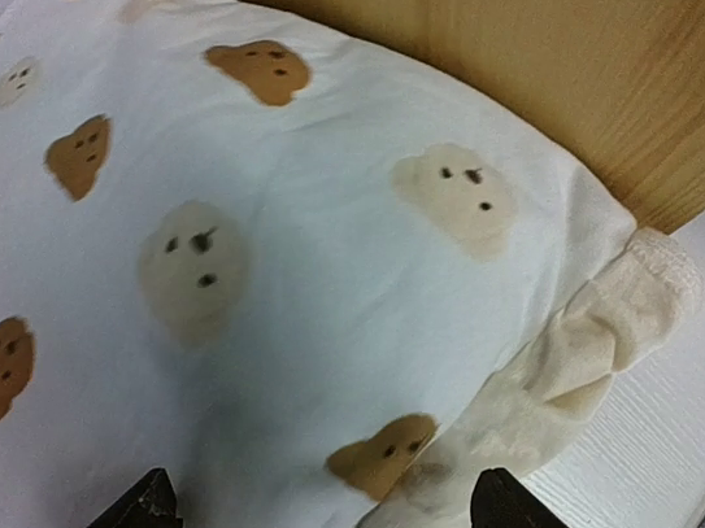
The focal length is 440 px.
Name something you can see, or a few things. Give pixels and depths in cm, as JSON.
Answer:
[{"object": "cover", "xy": [253, 265], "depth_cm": 11.3}]

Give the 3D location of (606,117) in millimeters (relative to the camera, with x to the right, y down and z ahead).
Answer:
(83, -48, 122)

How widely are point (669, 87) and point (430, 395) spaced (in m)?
0.111

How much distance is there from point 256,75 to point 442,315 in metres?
0.099

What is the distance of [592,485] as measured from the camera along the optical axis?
0.691ft

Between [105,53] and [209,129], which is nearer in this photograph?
[209,129]

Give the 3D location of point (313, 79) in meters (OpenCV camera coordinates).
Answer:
(-0.013, -0.063, 0.142)

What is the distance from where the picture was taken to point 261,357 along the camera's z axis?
10.6cm

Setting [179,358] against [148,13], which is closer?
[179,358]

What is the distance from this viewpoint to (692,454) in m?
0.208

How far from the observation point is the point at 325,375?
107mm

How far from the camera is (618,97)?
0.371 ft

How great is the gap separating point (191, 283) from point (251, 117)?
0.054 m

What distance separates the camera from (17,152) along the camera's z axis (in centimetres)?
14.0

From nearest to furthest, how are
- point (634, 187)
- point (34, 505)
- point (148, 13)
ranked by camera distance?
point (34, 505) → point (634, 187) → point (148, 13)

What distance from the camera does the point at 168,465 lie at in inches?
3.79

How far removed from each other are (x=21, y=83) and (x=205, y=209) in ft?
0.468

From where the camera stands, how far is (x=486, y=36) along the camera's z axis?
0.438ft
